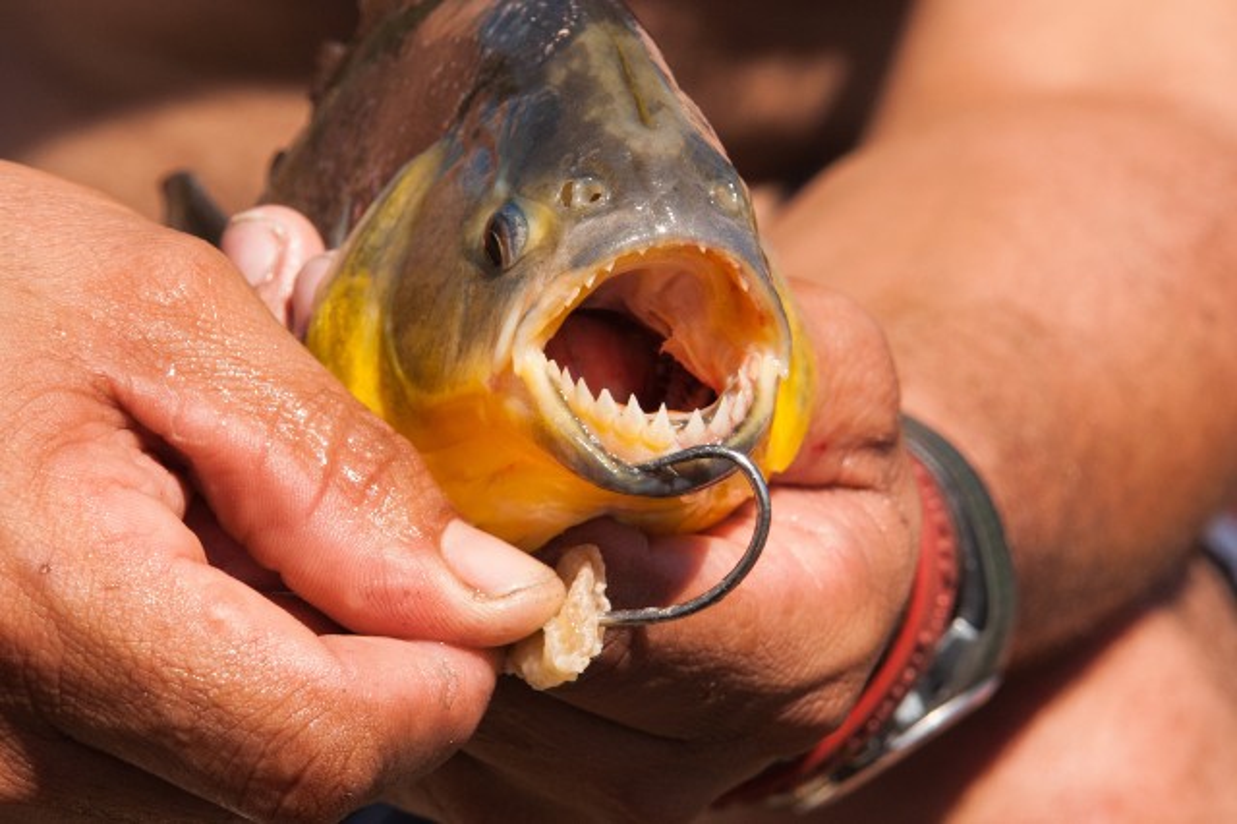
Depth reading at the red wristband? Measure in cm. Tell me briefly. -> 46.1cm from the camera.
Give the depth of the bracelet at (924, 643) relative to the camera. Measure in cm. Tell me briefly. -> 46.4cm or so.
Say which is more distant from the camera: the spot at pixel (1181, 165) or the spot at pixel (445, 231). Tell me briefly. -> My answer is the spot at pixel (1181, 165).
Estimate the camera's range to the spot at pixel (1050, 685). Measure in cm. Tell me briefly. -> I'd say 57.1cm.
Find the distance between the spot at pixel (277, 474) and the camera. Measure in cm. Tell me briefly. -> I'd estimate 33.4cm.
